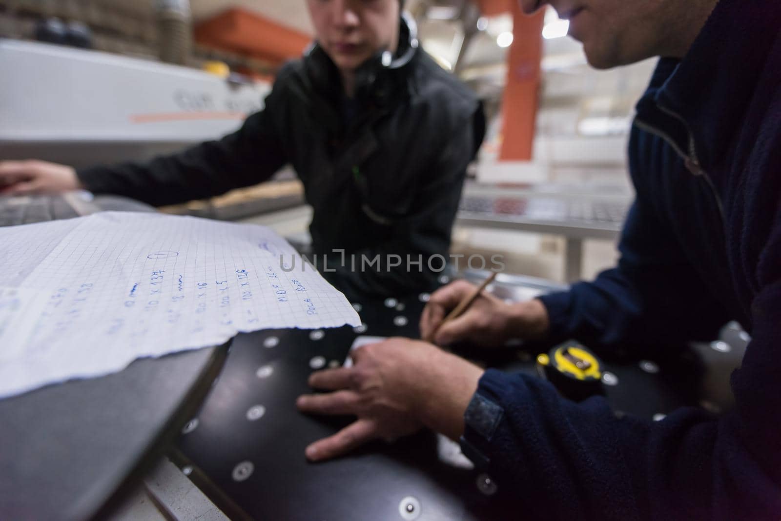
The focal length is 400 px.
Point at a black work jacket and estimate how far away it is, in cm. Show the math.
Location: (340, 169)
Edge pixels: (81, 169), (465, 169)
Apparent span = 465 - 81 = 384 px
Actual span ≈ 72.0 cm
Depth = focal length · actual span / apparent span = 400 · 72.0 / 384 = 75.0 cm
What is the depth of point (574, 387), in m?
0.463
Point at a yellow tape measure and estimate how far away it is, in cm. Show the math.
Location: (572, 370)
Edge pixels: (543, 353), (603, 391)
Apparent span = √((603 - 543)² + (391 - 353)²) = 71 px
Actual span ≈ 8.5 cm
Depth = focal length · actual span / apparent span = 400 · 8.5 / 71 = 47.9 cm
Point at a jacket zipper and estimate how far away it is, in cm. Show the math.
Location: (687, 157)
Edge pixels: (660, 107), (726, 236)
Apparent span = √((726 - 660)² + (236 - 107)²) = 145 px
Actual span ≈ 15.5 cm
Depth = focal length · actual span / apparent span = 400 · 15.5 / 145 = 42.8 cm
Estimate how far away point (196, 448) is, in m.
0.409
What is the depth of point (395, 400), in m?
0.426
